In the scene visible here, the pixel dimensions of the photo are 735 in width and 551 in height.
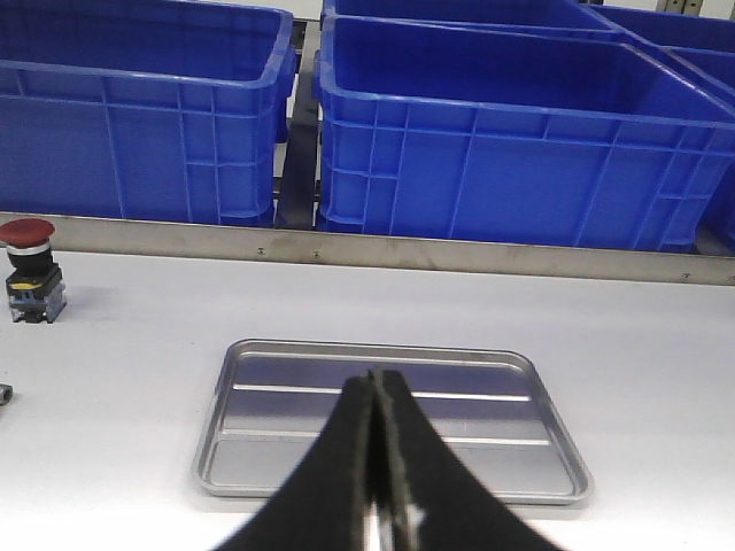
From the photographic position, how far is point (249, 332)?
465mm

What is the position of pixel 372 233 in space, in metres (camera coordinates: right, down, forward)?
(0.009, -0.030, 0.587)

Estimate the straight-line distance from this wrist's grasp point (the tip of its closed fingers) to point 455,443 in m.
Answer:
0.27

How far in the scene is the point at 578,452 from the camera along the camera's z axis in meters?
0.36

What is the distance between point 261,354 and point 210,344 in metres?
0.04

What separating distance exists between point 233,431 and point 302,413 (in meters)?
0.05

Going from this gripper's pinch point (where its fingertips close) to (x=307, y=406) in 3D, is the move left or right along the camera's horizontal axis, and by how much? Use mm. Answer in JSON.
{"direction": "left", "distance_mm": 42}

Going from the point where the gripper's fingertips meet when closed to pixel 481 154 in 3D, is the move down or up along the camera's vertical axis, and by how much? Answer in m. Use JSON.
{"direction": "up", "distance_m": 0.135}

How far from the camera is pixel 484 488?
0.07m

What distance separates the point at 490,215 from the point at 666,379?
8.60 inches

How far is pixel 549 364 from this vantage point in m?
0.46

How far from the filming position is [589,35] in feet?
2.58

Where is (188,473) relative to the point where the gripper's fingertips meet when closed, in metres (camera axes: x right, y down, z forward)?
(-0.105, 0.091, 0.216)

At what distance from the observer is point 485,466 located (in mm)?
355

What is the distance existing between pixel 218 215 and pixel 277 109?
0.397 feet

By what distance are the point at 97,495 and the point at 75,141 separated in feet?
1.10

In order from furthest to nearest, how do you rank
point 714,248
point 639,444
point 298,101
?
point 298,101 > point 714,248 > point 639,444

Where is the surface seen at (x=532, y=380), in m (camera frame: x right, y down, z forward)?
(0.127, 0.089, 0.429)

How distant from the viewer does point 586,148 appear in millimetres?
536

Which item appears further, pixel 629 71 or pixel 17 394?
pixel 629 71

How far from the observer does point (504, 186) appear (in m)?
0.56

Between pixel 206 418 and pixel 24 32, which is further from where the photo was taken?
pixel 24 32

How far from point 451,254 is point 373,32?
353 mm

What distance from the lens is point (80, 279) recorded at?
0.52m

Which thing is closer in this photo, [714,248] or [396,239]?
[396,239]

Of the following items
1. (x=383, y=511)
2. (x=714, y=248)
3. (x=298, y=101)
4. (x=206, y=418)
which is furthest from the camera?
(x=298, y=101)

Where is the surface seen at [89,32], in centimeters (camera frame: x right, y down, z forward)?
(-35.8, -29.9, 74.3)
